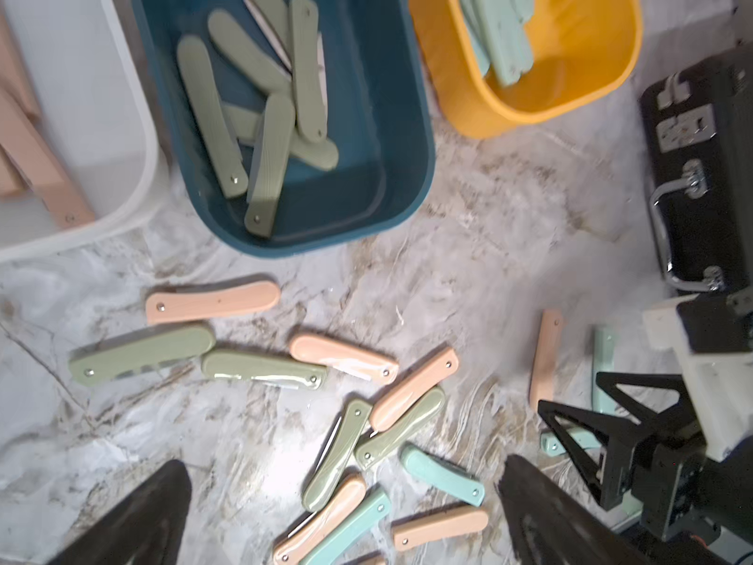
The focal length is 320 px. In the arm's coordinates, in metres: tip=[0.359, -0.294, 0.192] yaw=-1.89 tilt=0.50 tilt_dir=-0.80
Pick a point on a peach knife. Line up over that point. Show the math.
Peach knife: at (254, 297)
Where the gripper would land: (294, 352)
Error right in the image ≈ -0.030 m
Error up in the image ≈ 0.043 m
Image right, in the arm's axes = (cos(yaw), sin(yaw)) = (cos(-1.89), sin(-1.89)) = (-0.314, -0.949)
Image up, in the arm's axes = (-sin(yaw), cos(yaw)) = (0.949, -0.314)
Move = error right × image right + error up × image up = -0.030 × (-0.314, -0.949) + 0.043 × (0.949, -0.314) = (0.050, 0.015) m
Target = tip + move = (0.359, -0.294) + (0.050, 0.015) = (0.409, -0.279) m
Length of the move = √(0.050² + 0.015²) = 0.052 m
Already lined up (within 0.02 m)? 0.052 ≥ 0.02, so no
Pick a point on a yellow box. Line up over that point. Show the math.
Yellow box: at (584, 36)
Where the gripper would land: (294, 352)
Error right in the image ≈ 0.253 m
Error up in the image ≈ 0.254 m
Image right, in the arm's axes = (cos(yaw), sin(yaw)) = (cos(-1.89), sin(-1.89)) = (-0.314, -0.949)
Image up, in the arm's axes = (-sin(yaw), cos(yaw)) = (0.949, -0.314)
Move = error right × image right + error up × image up = 0.253 × (-0.314, -0.949) + 0.254 × (0.949, -0.314) = (0.162, -0.320) m
Target = tip + move = (0.359, -0.294) + (0.162, -0.320) = (0.521, -0.614) m
Length of the move = √(0.162² + (-0.320)²) = 0.359 m
Already lined up (within 0.02 m)? 0.359 ≥ 0.02, so no
